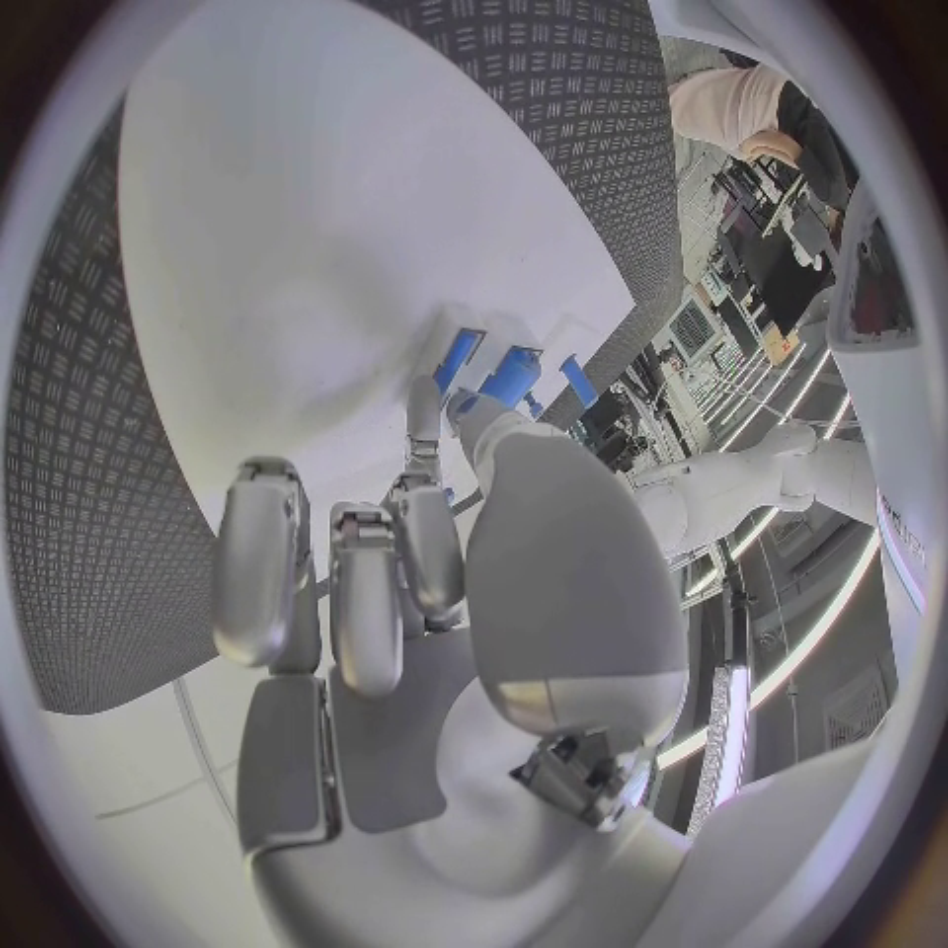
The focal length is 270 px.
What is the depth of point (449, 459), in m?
0.27
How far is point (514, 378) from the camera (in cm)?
14.5
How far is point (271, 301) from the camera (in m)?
0.06
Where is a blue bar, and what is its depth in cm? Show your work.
Location: (518, 374)
Edges: (499, 365), (529, 388)
Apparent size = sqrt((529 - 499)**2 + (388 - 365)**2) = 38 px
Physical size ~ 2.1 cm
Depth = focal length * physical size / apparent size = 270 * 2.1 / 38 = 14.9 cm
